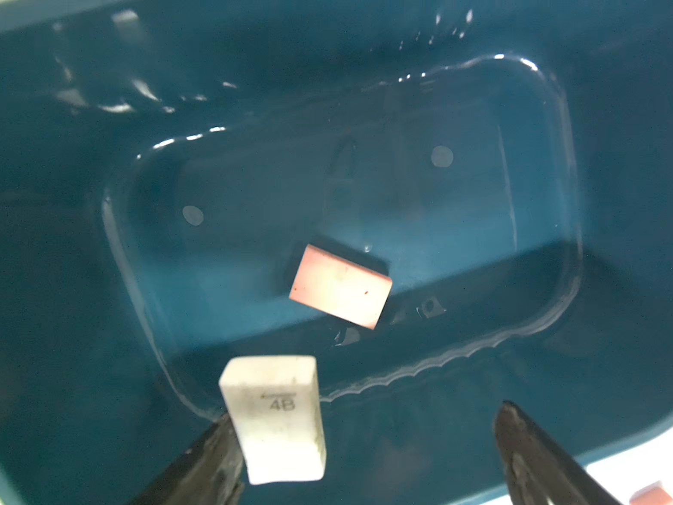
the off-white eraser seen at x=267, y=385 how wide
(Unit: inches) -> Roughly 0.9 in
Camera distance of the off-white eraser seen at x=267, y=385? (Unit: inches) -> Roughly 2.8 in
